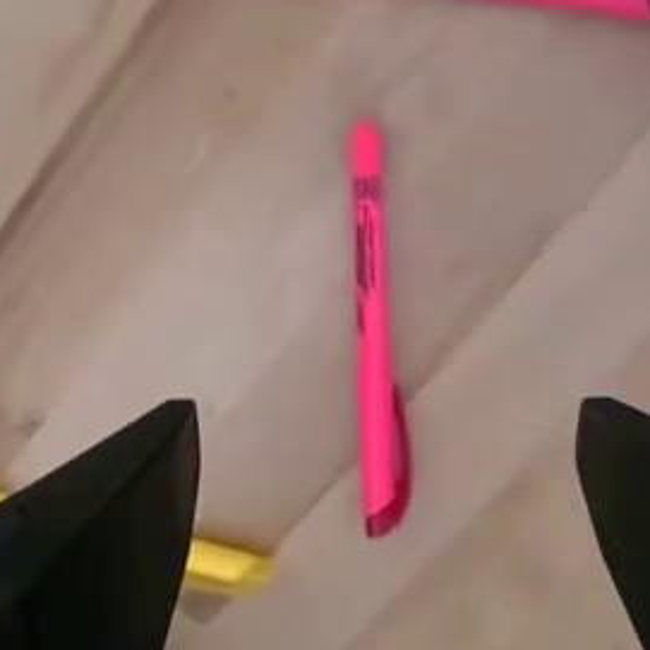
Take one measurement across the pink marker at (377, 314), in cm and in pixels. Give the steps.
True size ≈ 13.4 cm
Edges: (369, 120), (387, 532)
Apparent size = √((387 - 369)² + (532 - 120)²) = 412 px
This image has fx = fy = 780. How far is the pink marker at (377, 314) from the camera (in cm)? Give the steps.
Depth = focal length · true size / apparent size = 780 · 13.4 / 412 = 25.4 cm
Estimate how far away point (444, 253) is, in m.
0.24
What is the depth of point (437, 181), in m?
0.24
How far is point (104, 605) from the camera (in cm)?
7.2
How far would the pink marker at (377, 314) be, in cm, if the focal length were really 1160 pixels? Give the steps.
Depth = focal length · true size / apparent size = 1160 · 13.4 / 412 = 37.7 cm
